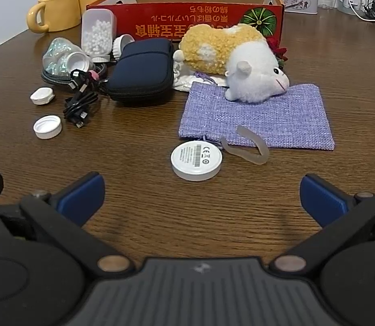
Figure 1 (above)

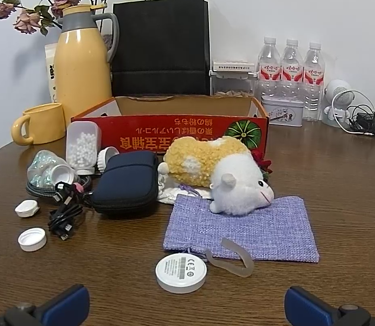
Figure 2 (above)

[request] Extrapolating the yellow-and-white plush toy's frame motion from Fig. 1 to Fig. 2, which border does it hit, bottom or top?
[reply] Bottom.
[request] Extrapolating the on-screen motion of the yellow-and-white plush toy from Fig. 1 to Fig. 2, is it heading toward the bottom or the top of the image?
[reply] The bottom.
